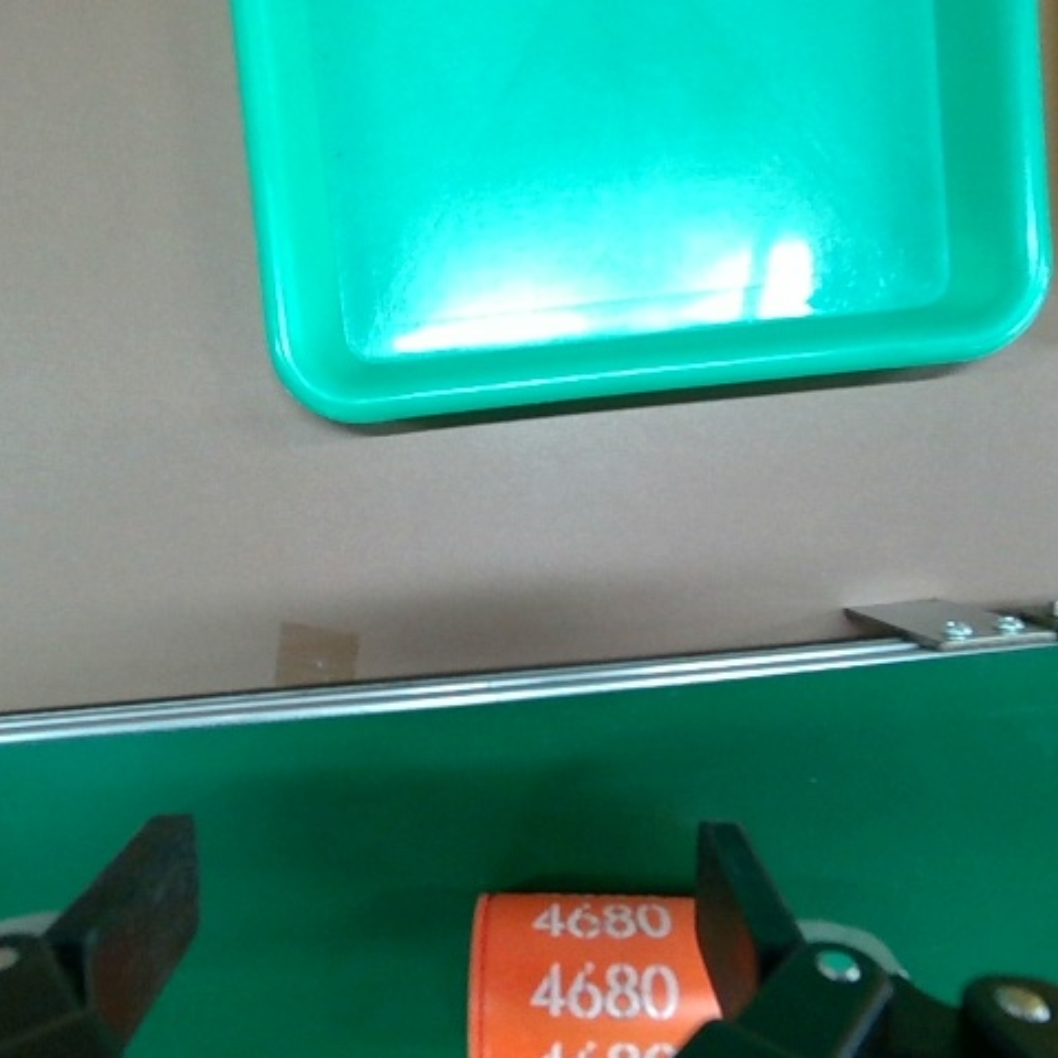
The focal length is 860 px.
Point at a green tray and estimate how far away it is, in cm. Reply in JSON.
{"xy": [527, 199], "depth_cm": 29.7}
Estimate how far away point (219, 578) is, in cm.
31.0
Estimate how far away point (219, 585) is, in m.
0.310
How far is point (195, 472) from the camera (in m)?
0.308
